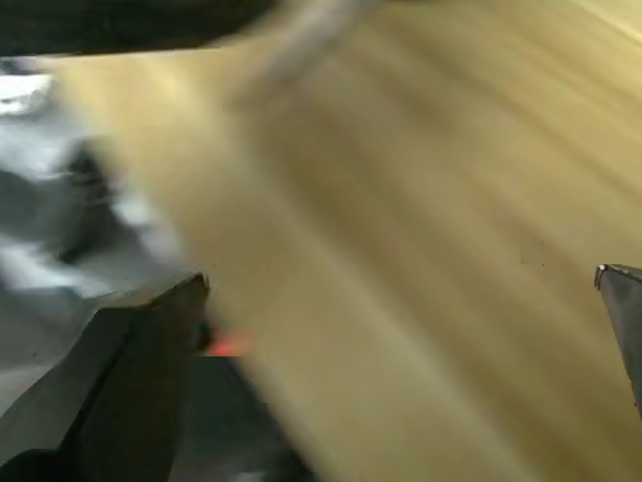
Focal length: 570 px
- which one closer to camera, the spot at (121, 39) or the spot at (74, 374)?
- the spot at (74, 374)
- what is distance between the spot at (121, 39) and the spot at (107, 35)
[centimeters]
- 0.4cm
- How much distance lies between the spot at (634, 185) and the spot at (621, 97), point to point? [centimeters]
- 3.5cm
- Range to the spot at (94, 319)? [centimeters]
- 8.3cm
